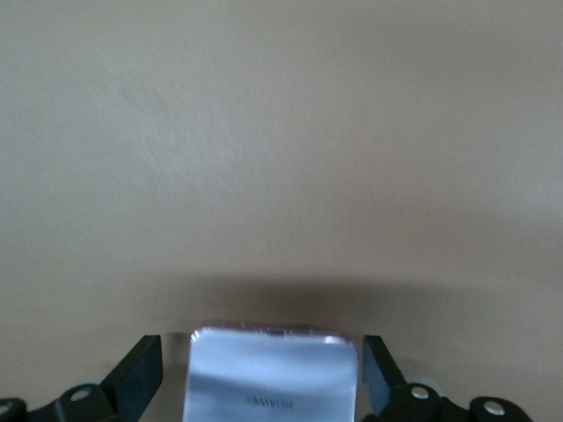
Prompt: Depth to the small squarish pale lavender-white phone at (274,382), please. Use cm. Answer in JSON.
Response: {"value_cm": 13}

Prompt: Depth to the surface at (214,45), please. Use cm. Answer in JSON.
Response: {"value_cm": 17}

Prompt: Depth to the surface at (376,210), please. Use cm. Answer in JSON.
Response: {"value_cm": 17}

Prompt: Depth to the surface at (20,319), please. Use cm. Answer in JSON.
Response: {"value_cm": 16}

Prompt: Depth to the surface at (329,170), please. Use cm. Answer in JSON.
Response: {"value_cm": 17}

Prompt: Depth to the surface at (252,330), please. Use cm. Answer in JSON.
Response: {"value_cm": 14}

